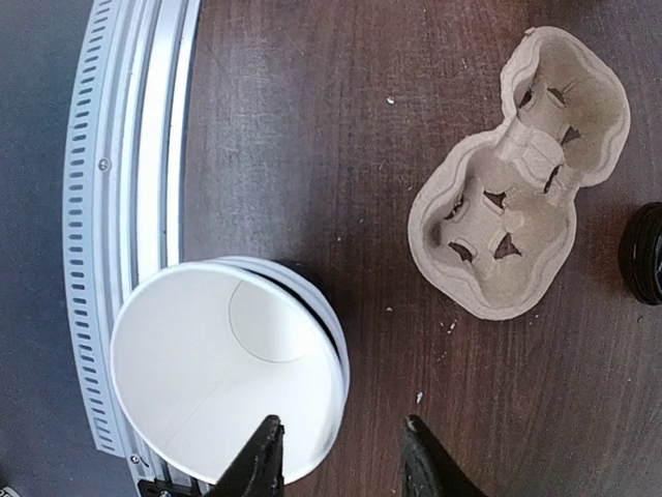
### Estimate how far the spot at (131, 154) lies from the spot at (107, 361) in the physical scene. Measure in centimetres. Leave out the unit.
18.2

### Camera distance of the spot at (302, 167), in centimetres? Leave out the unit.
24.3

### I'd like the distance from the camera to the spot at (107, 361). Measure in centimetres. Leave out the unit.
25.6

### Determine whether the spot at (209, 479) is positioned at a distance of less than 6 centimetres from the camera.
No

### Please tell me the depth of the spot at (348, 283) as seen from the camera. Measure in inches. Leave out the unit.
9.7

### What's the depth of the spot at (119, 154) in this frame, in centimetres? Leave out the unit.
24.3

